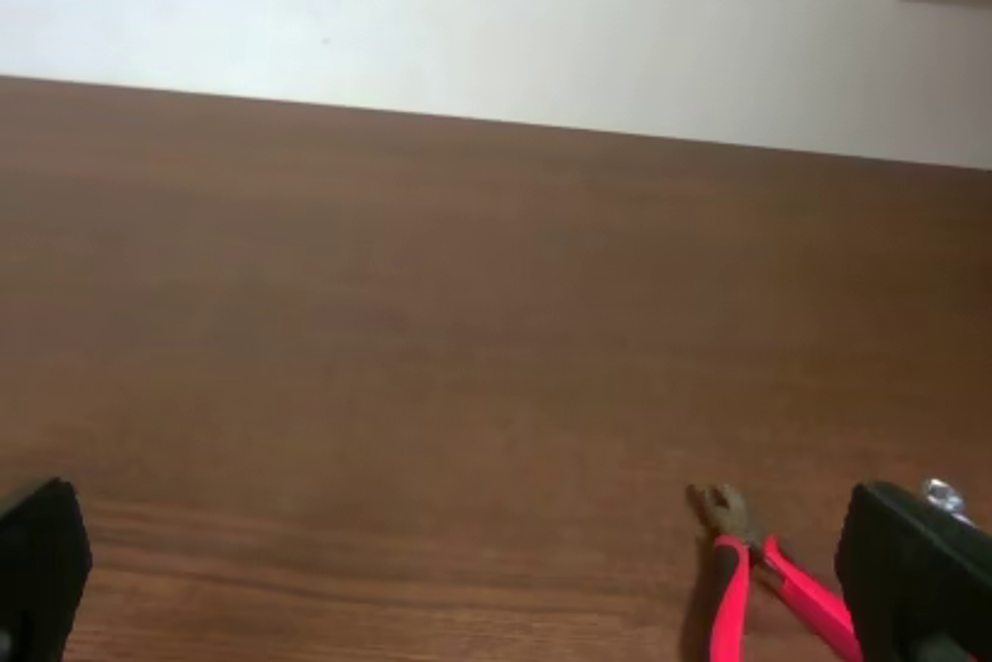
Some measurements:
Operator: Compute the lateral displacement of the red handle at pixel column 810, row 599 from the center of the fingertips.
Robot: Right 12.4 centimetres
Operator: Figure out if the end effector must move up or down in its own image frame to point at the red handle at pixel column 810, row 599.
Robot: Down
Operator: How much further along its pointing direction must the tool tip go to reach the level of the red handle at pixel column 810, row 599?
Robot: 12.6 centimetres
